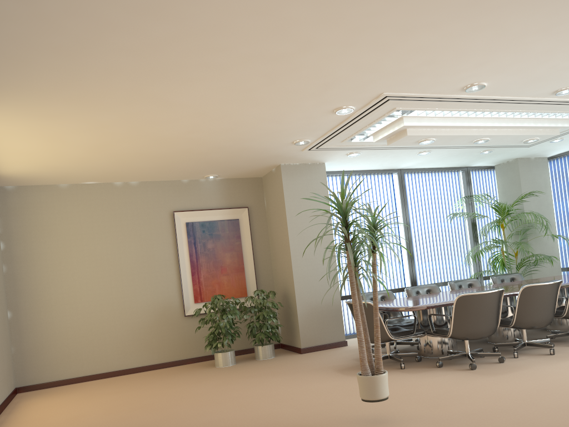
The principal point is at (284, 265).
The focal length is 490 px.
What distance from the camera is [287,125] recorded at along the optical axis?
5.84m

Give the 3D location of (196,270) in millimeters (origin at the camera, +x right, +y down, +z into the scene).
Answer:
(-1462, 80, 8135)

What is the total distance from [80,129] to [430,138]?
4301 mm

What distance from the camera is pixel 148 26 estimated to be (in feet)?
10.8

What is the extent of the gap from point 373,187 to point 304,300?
2.86 meters

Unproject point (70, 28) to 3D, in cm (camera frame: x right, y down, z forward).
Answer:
(-140, -155, 322)

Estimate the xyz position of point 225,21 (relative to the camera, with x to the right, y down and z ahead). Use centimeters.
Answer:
(-40, -167, 335)

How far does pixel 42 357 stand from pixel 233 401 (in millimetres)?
3695

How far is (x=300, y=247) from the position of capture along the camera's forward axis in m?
7.86

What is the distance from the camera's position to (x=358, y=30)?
3693 mm

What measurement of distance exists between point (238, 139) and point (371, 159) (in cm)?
291

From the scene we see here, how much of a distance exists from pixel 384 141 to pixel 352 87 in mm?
2013

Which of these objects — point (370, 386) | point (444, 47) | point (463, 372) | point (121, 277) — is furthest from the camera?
point (121, 277)

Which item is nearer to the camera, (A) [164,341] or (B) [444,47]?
(B) [444,47]

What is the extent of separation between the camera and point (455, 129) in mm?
6498

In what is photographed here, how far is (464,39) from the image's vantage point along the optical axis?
4056 mm

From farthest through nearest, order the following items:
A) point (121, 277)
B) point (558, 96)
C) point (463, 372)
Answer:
point (121, 277)
point (558, 96)
point (463, 372)

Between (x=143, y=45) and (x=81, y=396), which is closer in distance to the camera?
(x=143, y=45)

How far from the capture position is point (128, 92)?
434 centimetres

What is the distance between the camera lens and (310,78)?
4505mm

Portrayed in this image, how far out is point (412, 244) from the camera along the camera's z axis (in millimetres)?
9599

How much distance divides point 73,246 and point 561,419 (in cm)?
673

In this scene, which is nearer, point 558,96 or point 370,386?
point 370,386
